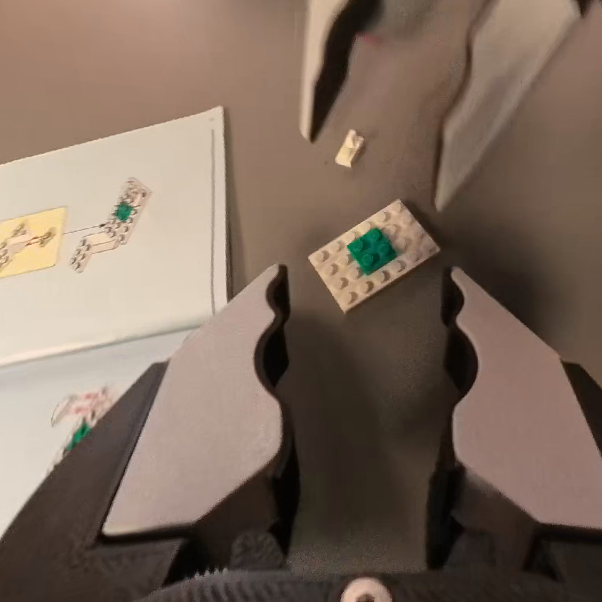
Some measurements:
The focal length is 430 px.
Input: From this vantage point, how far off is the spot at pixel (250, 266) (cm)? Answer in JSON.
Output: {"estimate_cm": 20.5}
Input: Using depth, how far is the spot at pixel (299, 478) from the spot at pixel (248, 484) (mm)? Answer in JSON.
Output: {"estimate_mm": 98}
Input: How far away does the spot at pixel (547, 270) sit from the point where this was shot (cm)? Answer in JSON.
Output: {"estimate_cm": 15.9}
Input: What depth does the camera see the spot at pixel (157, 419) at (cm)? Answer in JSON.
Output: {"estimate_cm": 8.4}
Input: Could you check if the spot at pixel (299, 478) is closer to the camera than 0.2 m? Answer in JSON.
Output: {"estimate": true}
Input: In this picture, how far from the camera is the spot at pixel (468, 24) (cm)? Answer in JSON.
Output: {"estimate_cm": 22.0}
